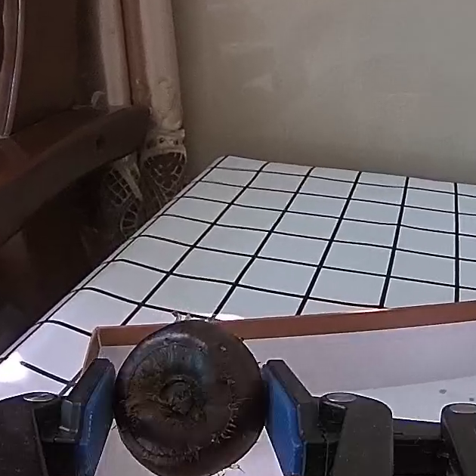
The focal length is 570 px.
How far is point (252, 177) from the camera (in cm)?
53.6
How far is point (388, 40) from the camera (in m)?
0.501
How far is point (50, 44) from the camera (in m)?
0.489
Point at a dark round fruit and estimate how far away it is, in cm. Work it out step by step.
Location: (187, 388)
Endpoints: (120, 435), (257, 366)
Apparent size = sqrt((257 - 120)^2 + (435 - 366)^2) = 153 px
True size ≈ 3.8 cm
Distance = focal length * true size / apparent size = 570 * 3.8 / 153 = 14.2 cm
